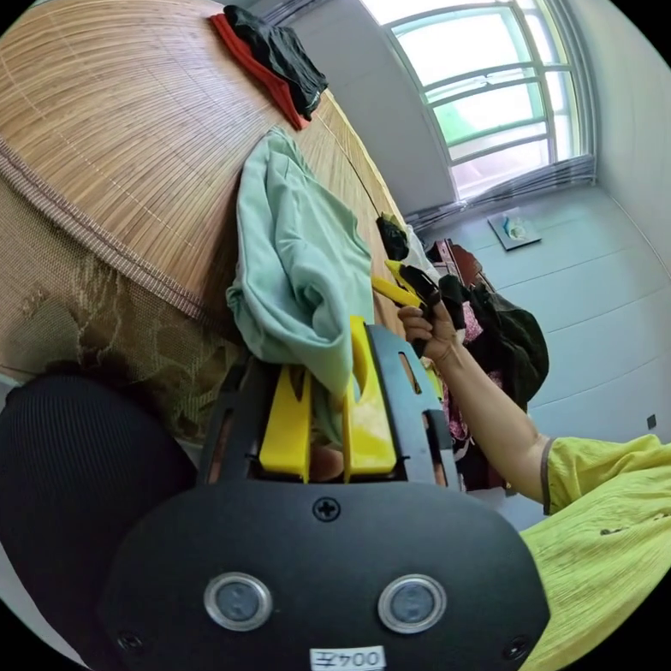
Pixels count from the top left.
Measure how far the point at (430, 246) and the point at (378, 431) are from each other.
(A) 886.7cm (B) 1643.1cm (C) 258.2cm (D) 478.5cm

C

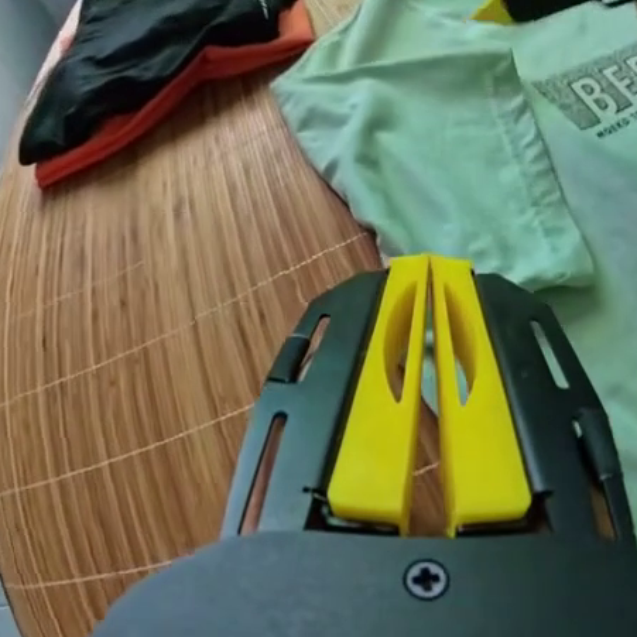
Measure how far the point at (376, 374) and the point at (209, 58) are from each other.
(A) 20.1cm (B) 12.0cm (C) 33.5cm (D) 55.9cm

C

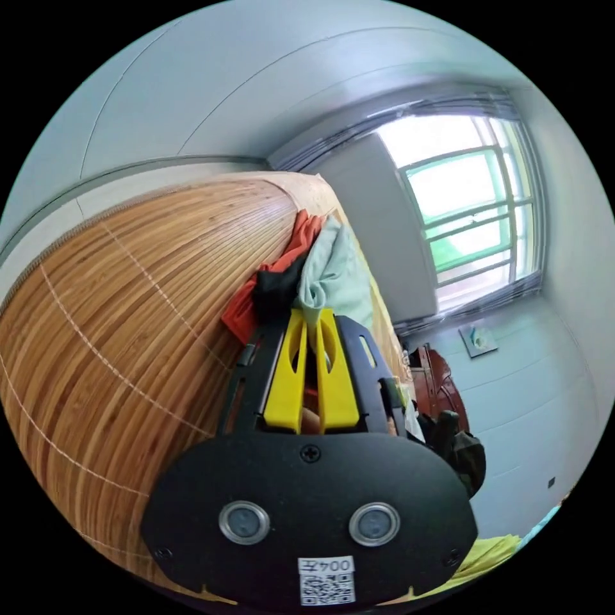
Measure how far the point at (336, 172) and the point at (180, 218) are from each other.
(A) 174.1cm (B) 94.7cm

A

